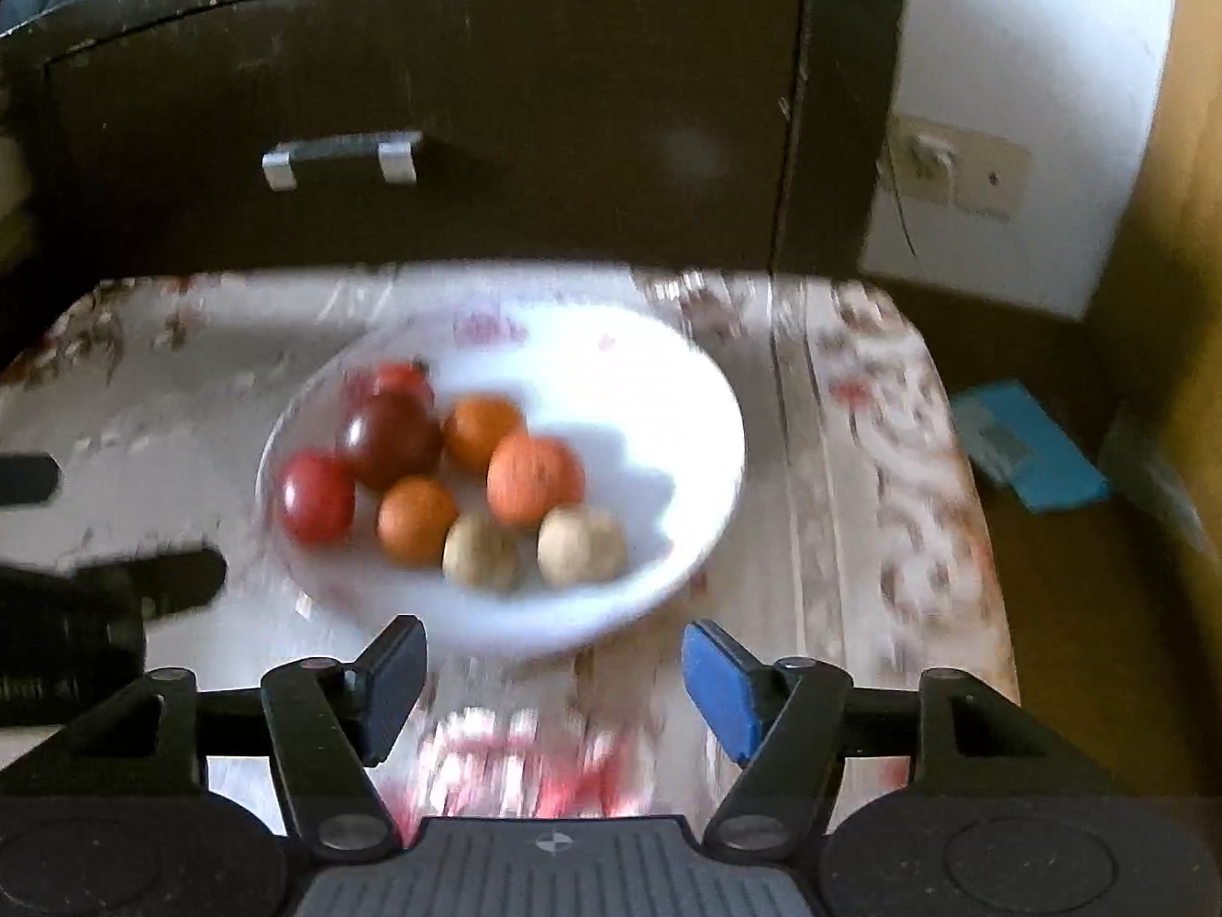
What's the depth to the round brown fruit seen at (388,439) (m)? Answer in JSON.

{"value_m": 0.242}

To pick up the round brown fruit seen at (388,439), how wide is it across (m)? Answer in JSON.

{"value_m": 0.038}

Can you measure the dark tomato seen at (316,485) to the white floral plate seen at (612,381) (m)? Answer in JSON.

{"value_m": 0.133}

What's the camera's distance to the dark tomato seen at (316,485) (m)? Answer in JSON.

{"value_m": 0.226}

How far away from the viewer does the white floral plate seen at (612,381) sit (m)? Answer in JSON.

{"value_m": 0.292}

